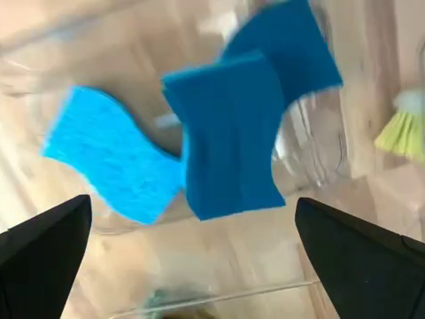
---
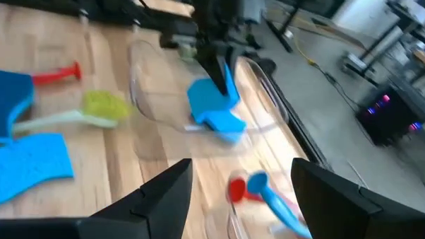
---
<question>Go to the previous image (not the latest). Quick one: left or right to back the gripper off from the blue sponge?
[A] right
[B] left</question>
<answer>A</answer>
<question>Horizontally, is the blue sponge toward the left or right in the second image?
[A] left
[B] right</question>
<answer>A</answer>
